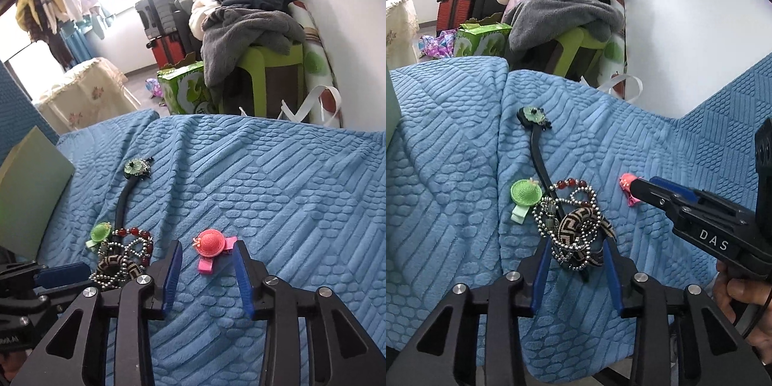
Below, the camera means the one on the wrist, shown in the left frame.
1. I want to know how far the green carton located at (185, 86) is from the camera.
Roughly 23.3 inches from the viewpoint.
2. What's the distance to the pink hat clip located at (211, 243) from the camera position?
I'd say 5.4 inches.
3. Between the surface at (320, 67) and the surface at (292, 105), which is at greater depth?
The surface at (292, 105) sits farther back.
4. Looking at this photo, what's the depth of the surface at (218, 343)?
Depth: 4.0 inches.
